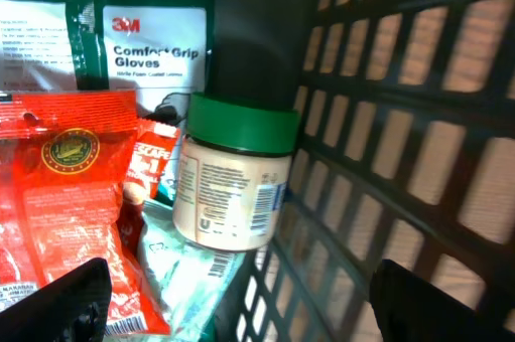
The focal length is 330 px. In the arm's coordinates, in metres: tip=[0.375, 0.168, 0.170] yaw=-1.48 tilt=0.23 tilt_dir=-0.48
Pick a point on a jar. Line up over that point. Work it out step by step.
Jar: at (232, 176)
Spot straight below the gripper: (217, 182)
Gap right in the image ~ 0.007 m
Gap up in the image ~ 0.003 m
Image right, in the arm's axes = (cos(yaw), sin(yaw)) = (cos(-1.48), sin(-1.48)) = (0.091, -0.996)
Image up, in the arm's axes = (-sin(yaw), cos(yaw)) = (0.996, 0.091)
Move = gap right * image right + gap up * image up = 0.007 * (0.091, -0.996) + 0.003 * (0.996, 0.091) = (0.004, -0.007) m
Target = tip + move = (0.375, 0.168) + (0.004, -0.007) = (0.379, 0.161) m
Distance to move = sqrt(0.004**2 + (-0.007)**2) = 0.008 m
Already lined up (within 0.02 m)? 0.008 < 0.02, so yes
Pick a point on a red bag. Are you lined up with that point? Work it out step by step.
Red bag: at (25, 201)
Spot straight below the gripper: (217, 182)
Gap right in the image ~ -0.103 m
Gap up in the image ~ -0.010 m
Image right, in the arm's axes = (cos(yaw), sin(yaw)) = (cos(-1.48), sin(-1.48)) = (0.091, -0.996)
Image up, in the arm's axes = (-sin(yaw), cos(yaw)) = (0.996, 0.091)
Move = gap right * image right + gap up * image up = -0.103 * (0.091, -0.996) + (-0.010) * (0.996, 0.091) = (-0.019, 0.102) m
Target = tip + move = (0.375, 0.168) + (-0.019, 0.102) = (0.356, 0.270) m
Distance to move = sqrt((-0.019)**2 + 0.102**2) = 0.104 m
Lined up (within 0.02 m)? 0.104 >= 0.02, so no
